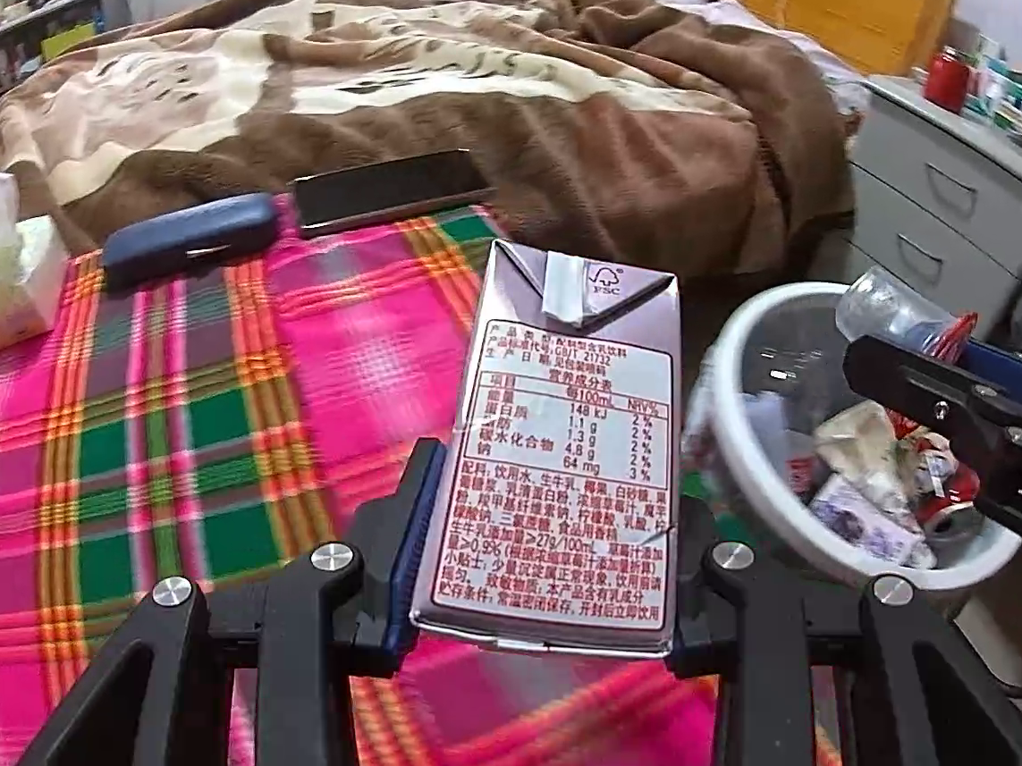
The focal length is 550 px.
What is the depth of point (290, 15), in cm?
114.1
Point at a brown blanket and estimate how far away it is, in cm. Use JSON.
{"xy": [542, 112], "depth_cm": 68.4}
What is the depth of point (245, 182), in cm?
48.3
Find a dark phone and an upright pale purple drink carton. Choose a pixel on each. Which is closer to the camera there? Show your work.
Dark phone: pixel (390, 197), depth ≈ 40.4 cm
Upright pale purple drink carton: pixel (569, 433), depth ≈ 8.4 cm
Comparison: 8.4 < 40.4
Closer to the camera: upright pale purple drink carton
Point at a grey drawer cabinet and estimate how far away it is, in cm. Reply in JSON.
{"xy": [944, 210], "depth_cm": 68.8}
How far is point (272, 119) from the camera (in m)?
0.554
